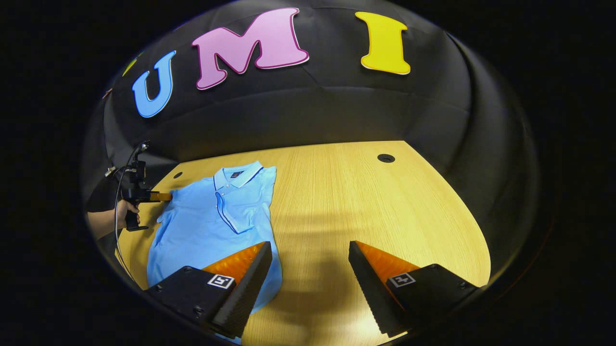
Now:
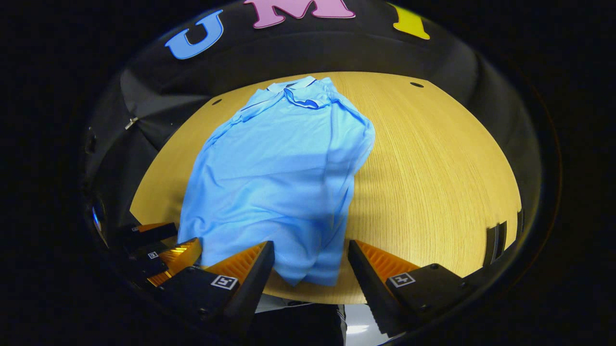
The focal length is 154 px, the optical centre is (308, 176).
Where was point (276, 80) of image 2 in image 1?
[234, 157]
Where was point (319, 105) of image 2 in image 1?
[238, 230]
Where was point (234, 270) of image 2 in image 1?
on the gripper
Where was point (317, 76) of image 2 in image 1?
[269, 155]
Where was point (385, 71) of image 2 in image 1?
[351, 140]
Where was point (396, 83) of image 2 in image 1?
[358, 159]
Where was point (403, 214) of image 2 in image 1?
out of view
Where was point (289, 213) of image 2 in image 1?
out of view
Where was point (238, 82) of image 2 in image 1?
[199, 154]
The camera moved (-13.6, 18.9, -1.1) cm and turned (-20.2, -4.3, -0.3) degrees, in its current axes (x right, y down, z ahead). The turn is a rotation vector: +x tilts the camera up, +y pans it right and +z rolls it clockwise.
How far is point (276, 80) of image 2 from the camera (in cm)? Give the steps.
In image 1: (234, 157)
Lens distortion: too large to triangulate
Depth by eye ≈ 55.4 cm
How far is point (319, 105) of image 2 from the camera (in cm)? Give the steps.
In image 1: (238, 230)
Lens distortion: too large to triangulate
Depth by eye ≈ 29.8 cm
